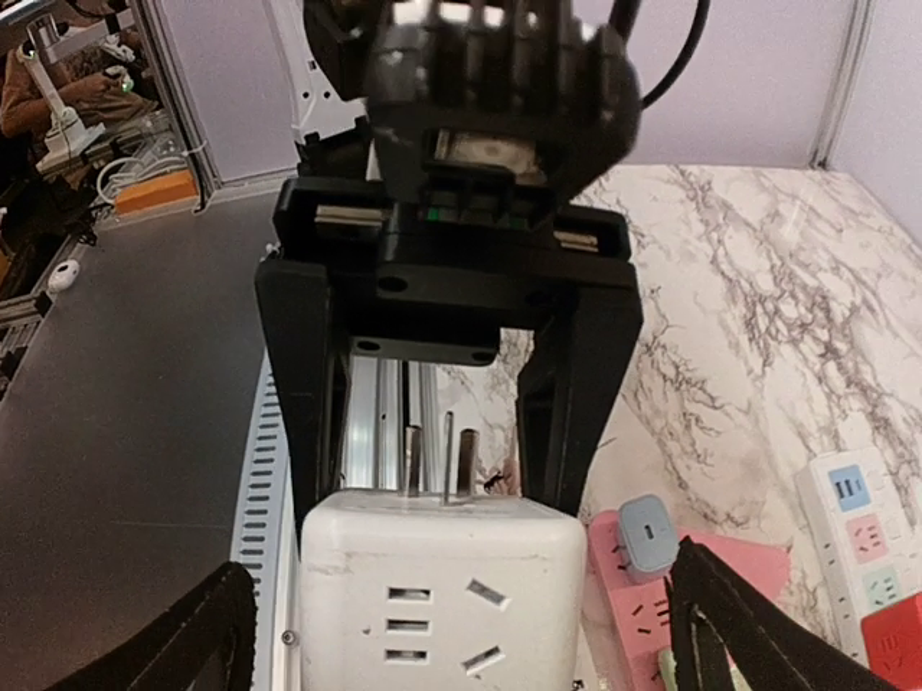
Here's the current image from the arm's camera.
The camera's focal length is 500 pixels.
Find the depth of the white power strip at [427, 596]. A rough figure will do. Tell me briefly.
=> I'd say 3 in.
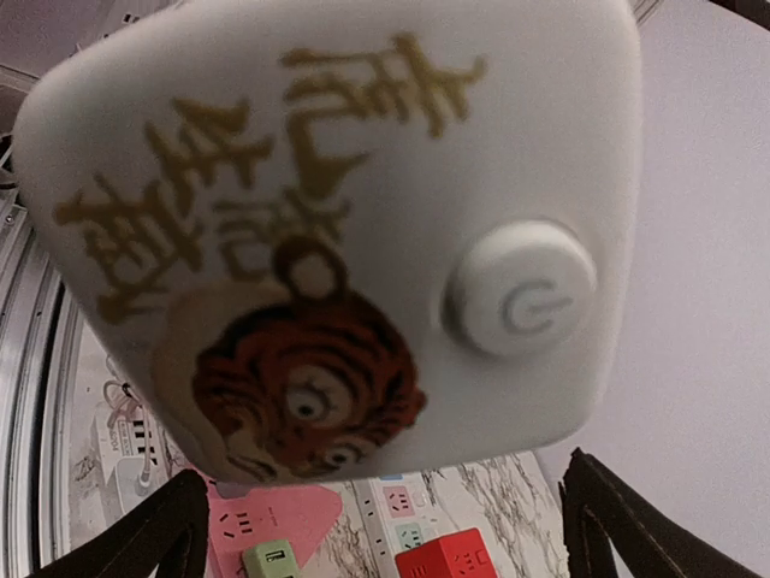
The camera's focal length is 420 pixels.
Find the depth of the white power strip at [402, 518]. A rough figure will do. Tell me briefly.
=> I'd say 14 in.
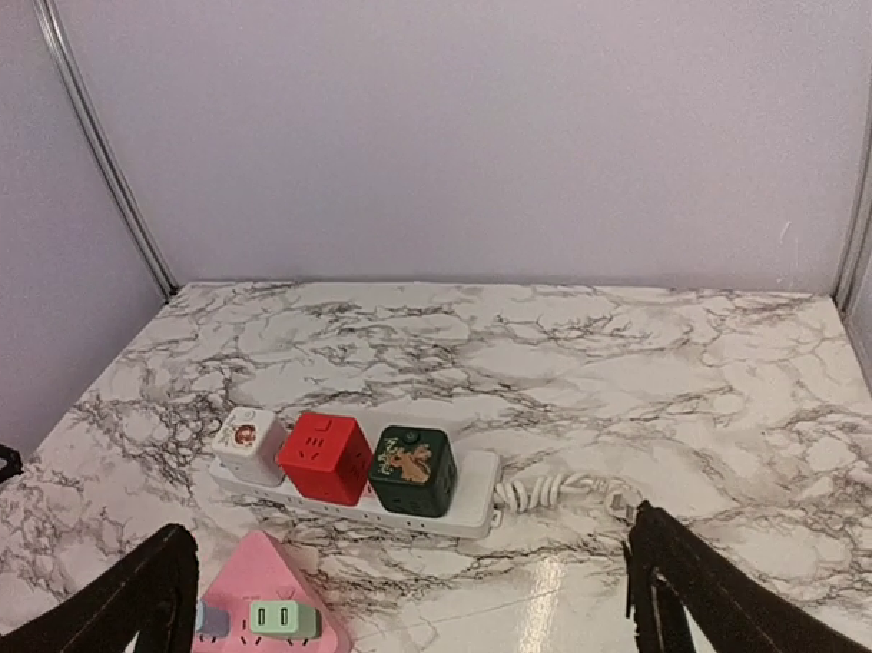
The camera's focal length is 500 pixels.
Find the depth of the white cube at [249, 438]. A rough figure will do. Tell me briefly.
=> I'd say 17 in.
